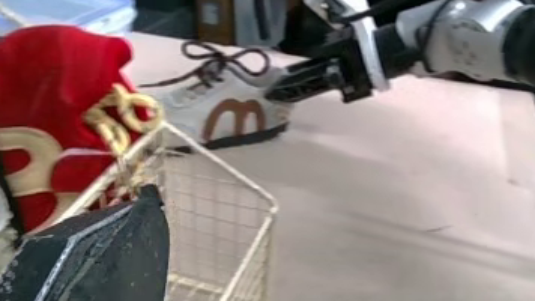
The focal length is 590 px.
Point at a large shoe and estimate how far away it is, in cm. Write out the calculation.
Position in the image: (51, 107)
Endpoints: (23, 28), (92, 179)
Span in the image = √((92 − 23)² + (179 − 28)²) = 166 px
Actual span ≈ 7.1 cm
Distance = focal length × actual span / span in the image = 590 × 7.1 / 166 = 25.2 cm
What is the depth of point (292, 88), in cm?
53.0
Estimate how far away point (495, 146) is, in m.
0.595
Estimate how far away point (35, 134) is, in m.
0.252
